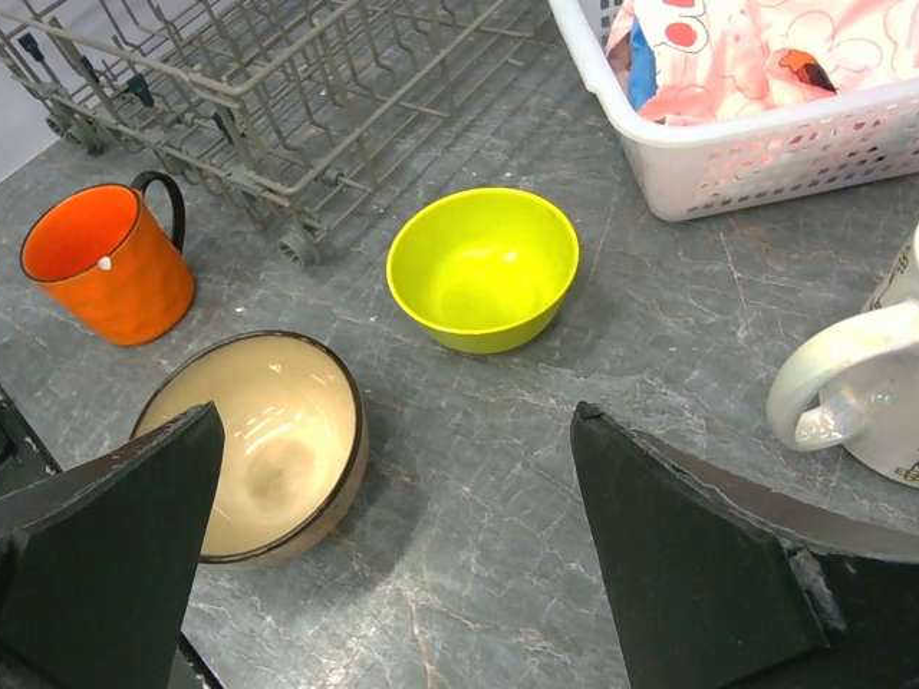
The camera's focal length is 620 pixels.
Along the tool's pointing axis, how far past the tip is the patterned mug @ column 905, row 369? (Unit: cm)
6.5
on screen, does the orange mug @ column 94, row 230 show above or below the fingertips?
above
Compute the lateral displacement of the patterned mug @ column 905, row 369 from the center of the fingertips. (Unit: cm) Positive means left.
-20.0
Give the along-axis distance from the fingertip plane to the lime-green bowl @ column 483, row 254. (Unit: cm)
22.9
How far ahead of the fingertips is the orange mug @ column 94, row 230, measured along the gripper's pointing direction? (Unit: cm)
26.2
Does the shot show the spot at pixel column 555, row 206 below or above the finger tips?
above
